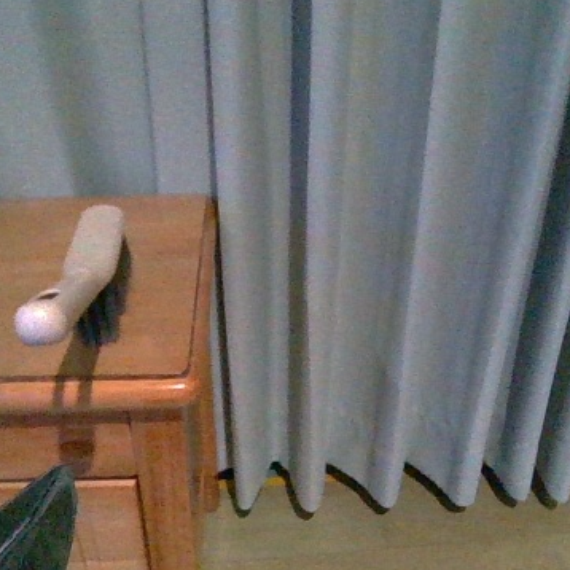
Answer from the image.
If the hand keeps moving straight where it points, how far until the fingertips are level with the drawer near (16,452)? -> Roughly 11.1 in.
How far is the fingertip position from the brush? -> It's 15.0 in.
How big is the sideways gap from the hand to the drawer near (16,452), and which way? -> Estimate: 7.8 in left.
